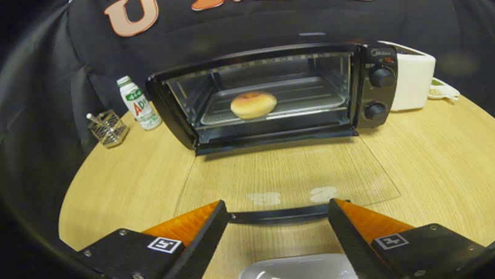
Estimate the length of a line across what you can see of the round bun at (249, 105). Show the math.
Actual size ≈ 7.2 cm
Edges: (231, 110), (276, 99)
Apparent size = √((276 − 231)² + (110 − 99)²) = 46 px
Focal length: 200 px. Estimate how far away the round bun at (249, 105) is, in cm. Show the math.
Depth = focal length × actual size / apparent size = 200 × 7.2 / 46 = 31.3 cm
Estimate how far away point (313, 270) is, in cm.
15.8
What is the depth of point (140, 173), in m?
0.335
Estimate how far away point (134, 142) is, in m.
0.439
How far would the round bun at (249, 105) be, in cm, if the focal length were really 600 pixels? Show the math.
Depth = focal length × actual size / apparent size = 600 × 7.2 / 46 = 93.9 cm
